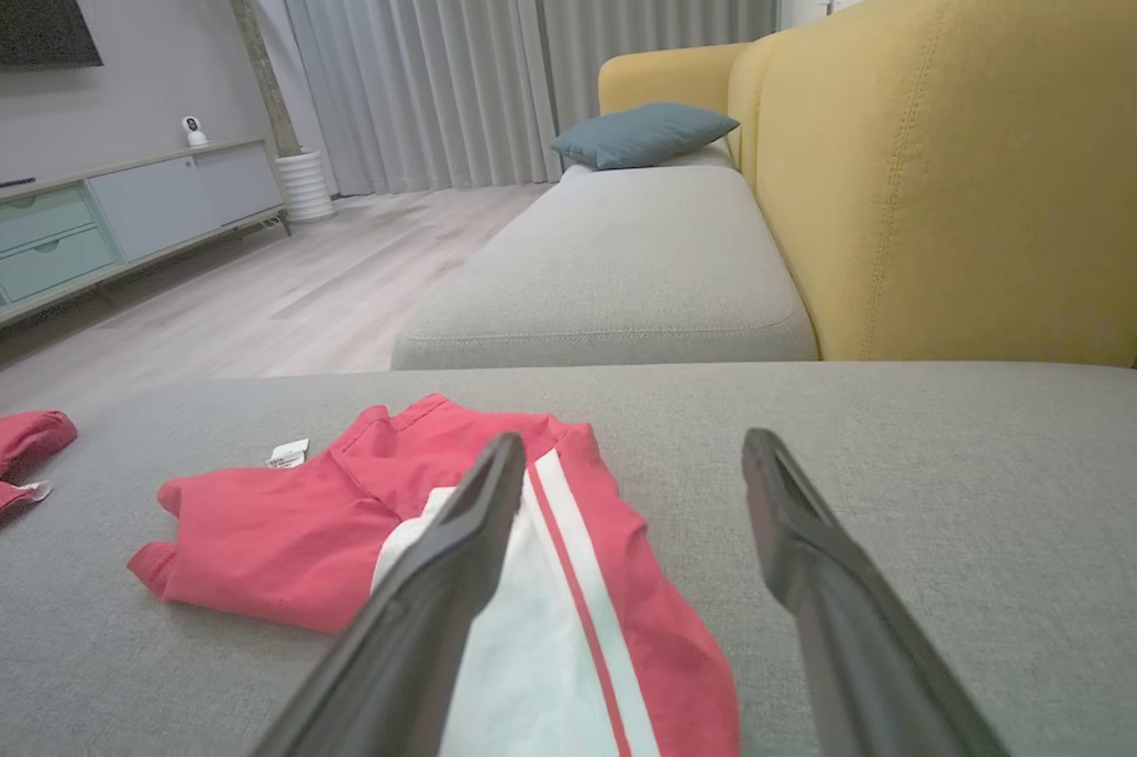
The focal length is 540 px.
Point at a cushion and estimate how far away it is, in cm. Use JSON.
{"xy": [631, 275], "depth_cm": 74.4}
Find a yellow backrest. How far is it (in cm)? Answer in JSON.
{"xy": [989, 123], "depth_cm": 45.5}
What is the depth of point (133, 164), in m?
2.064
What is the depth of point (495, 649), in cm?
20.1
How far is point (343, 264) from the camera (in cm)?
231.4
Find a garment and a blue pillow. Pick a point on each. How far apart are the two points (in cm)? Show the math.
Garment: at (593, 672), depth ≈ 18.6 cm
Blue pillow: at (637, 137), depth ≈ 161.9 cm
Gap across the image ≈ 89.8 cm
Depth gap = 161.9 − 18.6 = 143.3 cm
Straight-line distance = √(gap across the image² + depth gap²) = √(89.8² + 143.3²) = 169.1 cm
